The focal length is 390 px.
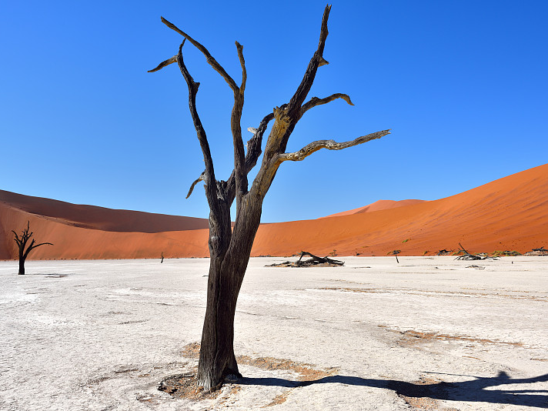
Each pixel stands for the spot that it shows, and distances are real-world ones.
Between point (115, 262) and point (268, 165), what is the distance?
48.0 metres

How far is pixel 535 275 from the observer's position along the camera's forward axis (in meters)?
17.0

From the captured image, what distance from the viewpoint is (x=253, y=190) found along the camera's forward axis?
401 centimetres

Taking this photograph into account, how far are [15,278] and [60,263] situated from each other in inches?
1061

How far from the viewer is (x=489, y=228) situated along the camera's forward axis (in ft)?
139

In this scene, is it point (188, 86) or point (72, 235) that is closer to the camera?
point (188, 86)

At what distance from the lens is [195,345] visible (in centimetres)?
600

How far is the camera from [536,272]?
18.5 m

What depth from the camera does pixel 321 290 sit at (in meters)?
13.0

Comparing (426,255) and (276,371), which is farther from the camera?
(426,255)

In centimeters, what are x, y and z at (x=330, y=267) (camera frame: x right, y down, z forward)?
(393, 430, 2706)

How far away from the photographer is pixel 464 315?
808 centimetres

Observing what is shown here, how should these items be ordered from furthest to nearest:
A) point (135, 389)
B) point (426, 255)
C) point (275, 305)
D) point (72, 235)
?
point (72, 235)
point (426, 255)
point (275, 305)
point (135, 389)

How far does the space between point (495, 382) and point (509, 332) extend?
8.93 ft

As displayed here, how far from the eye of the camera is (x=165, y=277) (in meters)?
19.5

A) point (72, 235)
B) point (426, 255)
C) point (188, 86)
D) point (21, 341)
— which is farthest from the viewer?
point (72, 235)

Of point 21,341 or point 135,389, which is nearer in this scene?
point 135,389

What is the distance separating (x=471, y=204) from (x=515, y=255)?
87.7 ft

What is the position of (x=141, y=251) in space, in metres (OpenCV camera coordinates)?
(-23.58, 8.12, 68.86)

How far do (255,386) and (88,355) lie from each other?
2.70 metres

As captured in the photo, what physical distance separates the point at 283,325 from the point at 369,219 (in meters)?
68.0

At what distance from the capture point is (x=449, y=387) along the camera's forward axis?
13.1ft

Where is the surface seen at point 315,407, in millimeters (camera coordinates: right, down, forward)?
(370, 1817, 3499)
